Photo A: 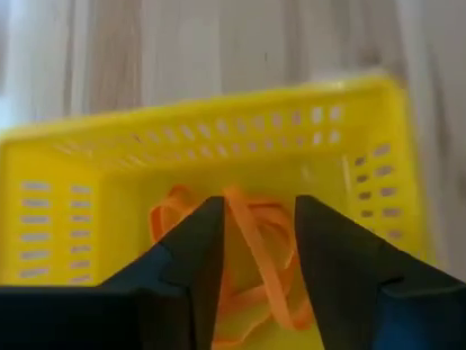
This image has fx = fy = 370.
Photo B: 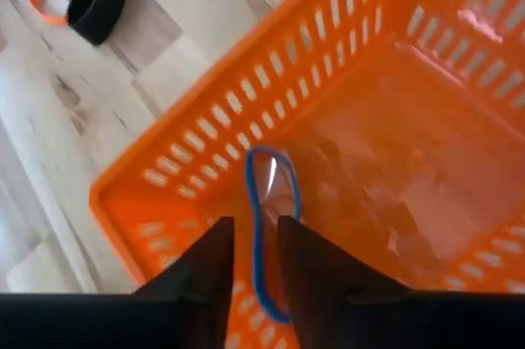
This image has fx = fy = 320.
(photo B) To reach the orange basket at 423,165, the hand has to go right.
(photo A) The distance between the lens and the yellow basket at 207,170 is 0.17 meters.
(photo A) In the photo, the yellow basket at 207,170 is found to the left of the gripper.
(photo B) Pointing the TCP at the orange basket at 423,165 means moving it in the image up.
